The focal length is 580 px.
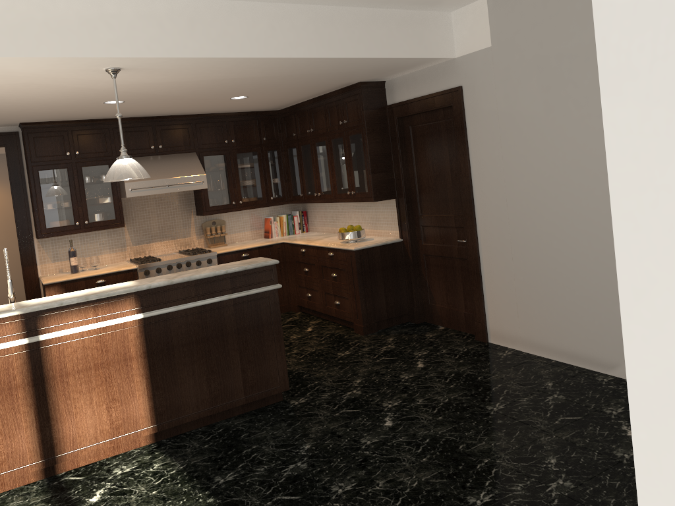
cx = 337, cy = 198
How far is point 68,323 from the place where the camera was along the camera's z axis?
3.65 meters

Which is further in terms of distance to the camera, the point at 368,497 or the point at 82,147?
the point at 82,147

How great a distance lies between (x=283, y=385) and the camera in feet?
14.4

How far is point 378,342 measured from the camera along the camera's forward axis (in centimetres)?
565

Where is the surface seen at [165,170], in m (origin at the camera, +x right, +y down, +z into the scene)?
(-1.99, -0.31, 6.75)

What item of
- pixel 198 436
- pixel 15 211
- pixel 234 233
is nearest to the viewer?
pixel 198 436

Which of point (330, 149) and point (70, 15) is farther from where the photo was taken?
point (330, 149)

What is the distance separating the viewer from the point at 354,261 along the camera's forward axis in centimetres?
595

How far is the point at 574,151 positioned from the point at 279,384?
2.79m

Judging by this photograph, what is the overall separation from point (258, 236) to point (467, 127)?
144 inches

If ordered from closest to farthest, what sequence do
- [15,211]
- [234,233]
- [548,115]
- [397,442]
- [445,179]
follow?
[397,442]
[548,115]
[445,179]
[15,211]
[234,233]

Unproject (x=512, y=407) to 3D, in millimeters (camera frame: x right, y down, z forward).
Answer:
(1171, 1402, 3894)

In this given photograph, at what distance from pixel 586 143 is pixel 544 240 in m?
0.85

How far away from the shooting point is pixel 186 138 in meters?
7.09

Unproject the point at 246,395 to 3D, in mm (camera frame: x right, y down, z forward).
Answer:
(-662, 1444, 4252)

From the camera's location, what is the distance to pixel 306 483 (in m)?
3.23

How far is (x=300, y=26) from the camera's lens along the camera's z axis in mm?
4432

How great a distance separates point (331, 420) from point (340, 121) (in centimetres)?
338

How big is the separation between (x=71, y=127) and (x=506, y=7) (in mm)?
4709

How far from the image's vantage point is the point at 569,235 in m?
4.40

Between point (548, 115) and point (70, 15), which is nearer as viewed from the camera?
point (70, 15)

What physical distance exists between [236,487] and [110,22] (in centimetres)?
294

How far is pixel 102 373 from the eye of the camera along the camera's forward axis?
12.3ft
